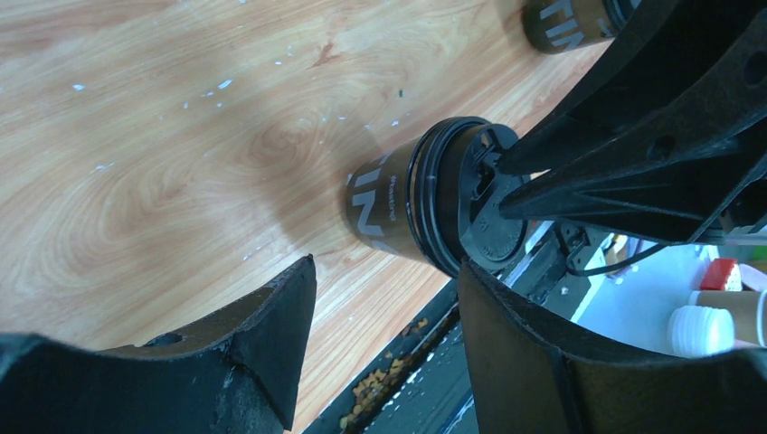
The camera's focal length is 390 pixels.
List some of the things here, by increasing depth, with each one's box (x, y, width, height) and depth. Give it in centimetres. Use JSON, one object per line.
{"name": "brown cup with black lid", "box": [345, 117, 184, 160], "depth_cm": 19.1}
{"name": "red box", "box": [700, 259, 42, 32], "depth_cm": 69.3}

